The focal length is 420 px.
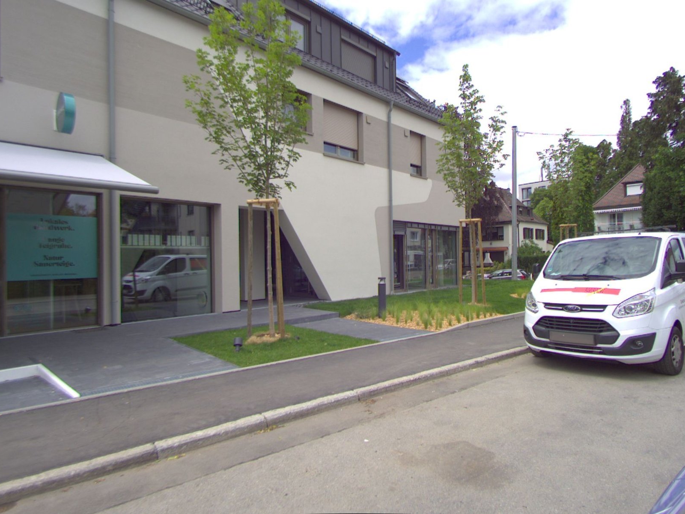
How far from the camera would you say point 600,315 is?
5450 millimetres

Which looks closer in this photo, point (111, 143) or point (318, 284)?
point (111, 143)

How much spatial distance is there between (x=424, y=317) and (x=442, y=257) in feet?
34.7

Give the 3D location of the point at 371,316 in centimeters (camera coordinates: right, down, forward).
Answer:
(73, 141, 1043)

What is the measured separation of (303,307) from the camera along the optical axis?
11350 millimetres

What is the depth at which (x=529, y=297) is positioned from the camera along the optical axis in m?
6.58

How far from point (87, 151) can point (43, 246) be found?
1.94 m

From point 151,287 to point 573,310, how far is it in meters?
15.8

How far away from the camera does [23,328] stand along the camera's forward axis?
27.5 feet

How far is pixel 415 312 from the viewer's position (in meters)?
10.6

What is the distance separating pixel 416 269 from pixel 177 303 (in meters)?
9.58

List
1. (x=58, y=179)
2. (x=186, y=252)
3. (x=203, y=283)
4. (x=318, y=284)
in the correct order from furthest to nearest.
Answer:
(x=318, y=284) → (x=186, y=252) → (x=203, y=283) → (x=58, y=179)

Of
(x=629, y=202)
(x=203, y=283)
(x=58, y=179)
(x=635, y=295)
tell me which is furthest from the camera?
(x=629, y=202)

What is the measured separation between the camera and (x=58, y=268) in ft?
28.0

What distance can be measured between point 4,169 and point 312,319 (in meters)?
6.30

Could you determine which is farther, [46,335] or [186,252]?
[186,252]

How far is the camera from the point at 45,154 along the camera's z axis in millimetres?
7559

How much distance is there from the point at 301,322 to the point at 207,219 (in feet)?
12.7

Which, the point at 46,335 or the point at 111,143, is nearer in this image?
the point at 46,335

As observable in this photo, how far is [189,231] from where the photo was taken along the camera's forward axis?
1206 centimetres

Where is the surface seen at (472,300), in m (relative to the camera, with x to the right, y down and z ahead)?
(3.82, 1.24, 12.31)

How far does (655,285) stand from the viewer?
213 inches

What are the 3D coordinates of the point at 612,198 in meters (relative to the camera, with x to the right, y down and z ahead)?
(28.28, -5.83, 43.27)
